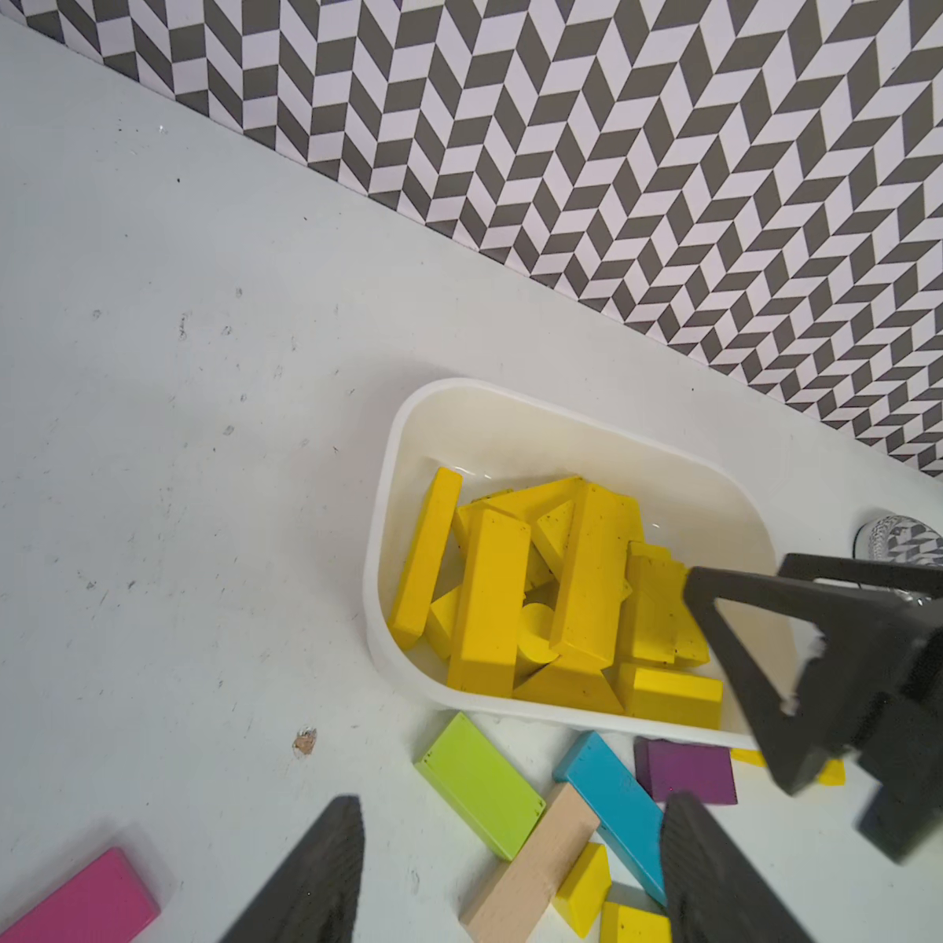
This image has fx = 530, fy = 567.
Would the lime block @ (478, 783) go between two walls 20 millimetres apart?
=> no
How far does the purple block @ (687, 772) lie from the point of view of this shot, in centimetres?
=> Close to 30.2 centimetres.
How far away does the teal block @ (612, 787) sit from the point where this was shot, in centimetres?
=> Estimated at 28.1 centimetres.
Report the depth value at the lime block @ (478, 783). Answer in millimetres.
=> I'd say 255 millimetres.
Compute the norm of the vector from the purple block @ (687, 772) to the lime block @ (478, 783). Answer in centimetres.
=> They're about 12.8 centimetres apart.
